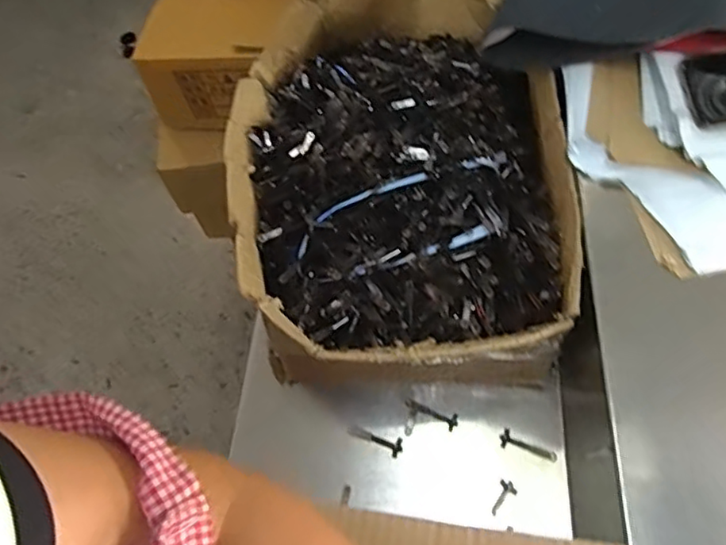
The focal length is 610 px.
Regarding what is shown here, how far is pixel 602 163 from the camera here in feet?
1.676

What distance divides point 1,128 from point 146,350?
82.6 centimetres

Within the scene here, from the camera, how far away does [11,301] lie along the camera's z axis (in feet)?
5.041

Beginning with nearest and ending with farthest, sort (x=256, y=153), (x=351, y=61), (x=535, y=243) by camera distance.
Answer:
(x=535, y=243)
(x=256, y=153)
(x=351, y=61)

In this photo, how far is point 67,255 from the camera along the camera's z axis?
1.579 meters

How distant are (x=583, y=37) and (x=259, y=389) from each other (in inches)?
17.79

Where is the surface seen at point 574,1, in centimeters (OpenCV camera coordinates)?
(20.8, -26.6, 55.2)

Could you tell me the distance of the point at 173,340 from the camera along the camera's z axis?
1.451 meters

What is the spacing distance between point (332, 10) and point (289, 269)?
33.3 cm

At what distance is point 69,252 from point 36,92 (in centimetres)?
54.5

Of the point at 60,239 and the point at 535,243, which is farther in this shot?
the point at 60,239

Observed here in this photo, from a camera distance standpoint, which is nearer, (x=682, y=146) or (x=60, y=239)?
(x=682, y=146)

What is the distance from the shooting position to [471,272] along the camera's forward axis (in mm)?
519

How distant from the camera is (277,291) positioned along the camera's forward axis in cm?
54.1

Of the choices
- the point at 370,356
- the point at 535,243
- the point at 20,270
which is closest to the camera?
the point at 370,356

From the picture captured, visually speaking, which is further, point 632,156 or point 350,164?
point 350,164

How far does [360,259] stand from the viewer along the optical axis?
536 mm

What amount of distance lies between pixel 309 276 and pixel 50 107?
5.063 ft

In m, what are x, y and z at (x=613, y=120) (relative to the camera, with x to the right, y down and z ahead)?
(0.226, -0.138, 0.518)

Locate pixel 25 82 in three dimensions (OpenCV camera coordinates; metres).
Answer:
(-0.969, -0.557, 1.784)

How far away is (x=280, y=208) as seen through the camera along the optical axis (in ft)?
1.875

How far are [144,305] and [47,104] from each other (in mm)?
723

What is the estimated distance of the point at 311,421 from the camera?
593 mm
